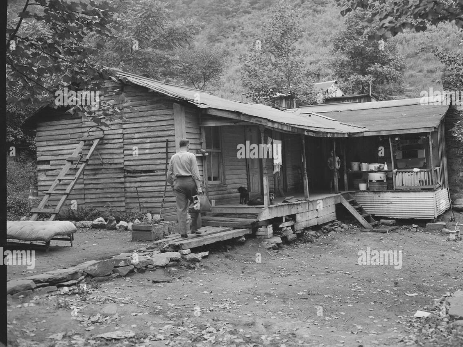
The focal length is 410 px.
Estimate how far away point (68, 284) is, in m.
6.754
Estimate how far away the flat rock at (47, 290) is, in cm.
636.3
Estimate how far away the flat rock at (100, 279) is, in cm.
726.2
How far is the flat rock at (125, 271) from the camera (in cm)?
764.8
